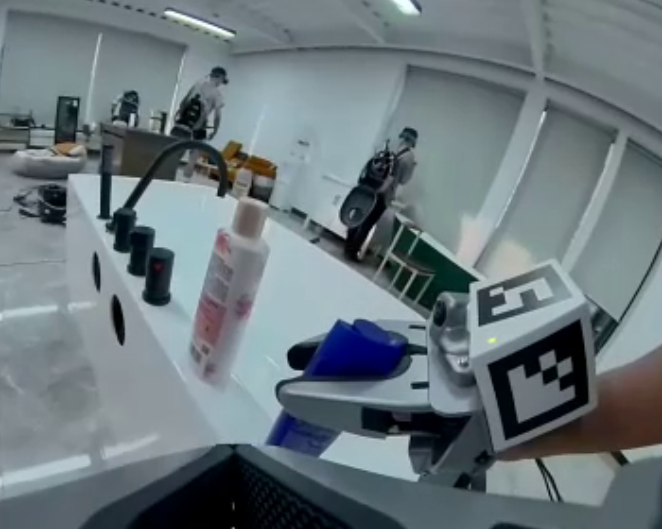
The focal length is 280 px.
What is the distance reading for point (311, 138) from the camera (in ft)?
14.404

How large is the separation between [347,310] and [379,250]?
3.165 metres

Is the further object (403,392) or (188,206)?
(188,206)

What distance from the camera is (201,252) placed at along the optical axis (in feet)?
2.120

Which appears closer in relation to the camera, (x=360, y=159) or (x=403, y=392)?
(x=403, y=392)

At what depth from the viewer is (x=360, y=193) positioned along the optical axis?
11.237ft

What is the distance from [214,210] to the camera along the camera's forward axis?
1045 mm

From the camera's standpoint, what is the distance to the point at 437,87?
11.536 ft

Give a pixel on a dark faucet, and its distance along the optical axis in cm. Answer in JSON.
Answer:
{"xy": [144, 180], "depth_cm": 54.0}

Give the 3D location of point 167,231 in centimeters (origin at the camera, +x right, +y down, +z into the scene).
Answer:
(-43.0, -10.1, 68.1)

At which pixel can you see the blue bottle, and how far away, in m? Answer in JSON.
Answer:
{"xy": [354, 356], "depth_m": 0.187}

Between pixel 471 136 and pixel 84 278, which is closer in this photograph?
pixel 84 278

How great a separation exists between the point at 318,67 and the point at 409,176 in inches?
95.69

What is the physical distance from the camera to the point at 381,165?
334.2 centimetres

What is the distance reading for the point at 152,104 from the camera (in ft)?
14.036

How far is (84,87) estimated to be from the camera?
3.264 meters

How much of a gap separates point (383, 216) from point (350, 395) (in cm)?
354.8

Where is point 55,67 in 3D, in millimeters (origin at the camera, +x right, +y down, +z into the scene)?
(-3988, -3496, 2752)

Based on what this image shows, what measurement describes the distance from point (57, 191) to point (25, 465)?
2.220 meters
